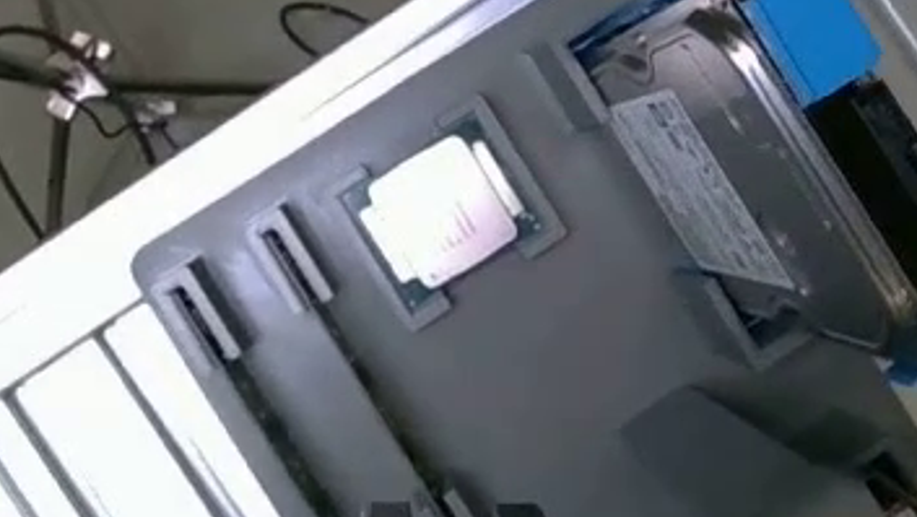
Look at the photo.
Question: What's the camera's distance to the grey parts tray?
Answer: 14.2 inches.

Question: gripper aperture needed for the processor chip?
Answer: 2.0 inches.

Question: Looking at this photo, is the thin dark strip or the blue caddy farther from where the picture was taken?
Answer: The thin dark strip.

